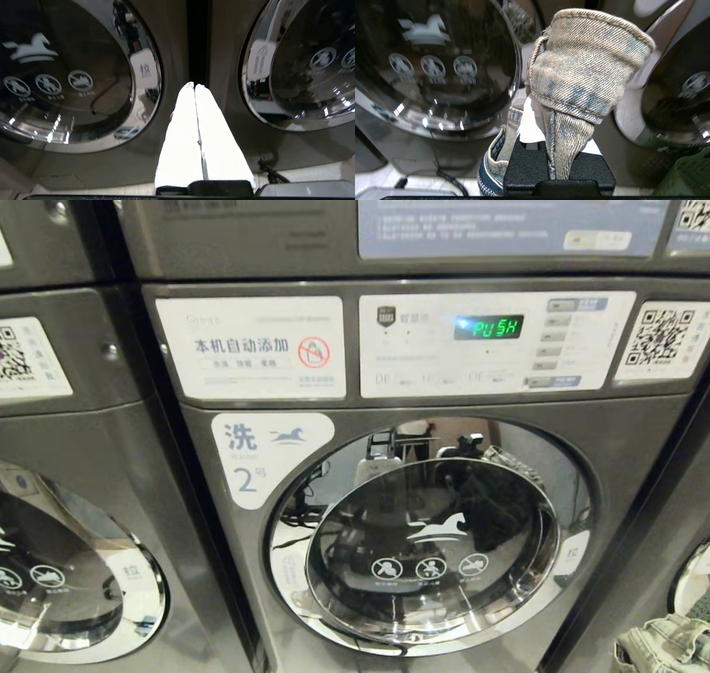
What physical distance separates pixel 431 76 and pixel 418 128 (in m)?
0.205

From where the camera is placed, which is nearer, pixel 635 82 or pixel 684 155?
pixel 635 82

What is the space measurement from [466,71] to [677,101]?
61.5cm

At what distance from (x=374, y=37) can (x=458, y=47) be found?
7.68 inches

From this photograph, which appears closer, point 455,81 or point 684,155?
point 455,81

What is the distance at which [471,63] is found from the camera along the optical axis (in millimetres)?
480

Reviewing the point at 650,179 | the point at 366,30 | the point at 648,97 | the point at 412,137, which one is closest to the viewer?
the point at 366,30

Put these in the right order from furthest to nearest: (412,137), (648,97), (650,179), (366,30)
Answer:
(650,179) → (412,137) → (648,97) → (366,30)

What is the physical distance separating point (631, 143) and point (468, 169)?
62.3 centimetres

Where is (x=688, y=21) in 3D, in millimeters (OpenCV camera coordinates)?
(349, -176, 400)

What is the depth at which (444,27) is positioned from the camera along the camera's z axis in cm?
42.7

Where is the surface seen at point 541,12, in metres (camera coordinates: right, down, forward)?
(0.020, -0.201, 0.410)

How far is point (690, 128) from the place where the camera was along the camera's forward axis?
0.572 metres

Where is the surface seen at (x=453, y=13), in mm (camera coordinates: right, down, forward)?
(-180, -197, 408)

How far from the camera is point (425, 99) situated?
0.538 metres

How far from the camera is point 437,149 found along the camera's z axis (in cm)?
64.5

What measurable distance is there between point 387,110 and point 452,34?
12.98 inches

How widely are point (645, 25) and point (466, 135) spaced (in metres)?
0.595

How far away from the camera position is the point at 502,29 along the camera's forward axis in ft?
1.411

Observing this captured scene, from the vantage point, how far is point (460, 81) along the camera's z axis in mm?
508

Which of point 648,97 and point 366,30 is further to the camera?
point 648,97

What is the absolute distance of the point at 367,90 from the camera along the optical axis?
0.508m

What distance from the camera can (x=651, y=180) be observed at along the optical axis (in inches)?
28.89
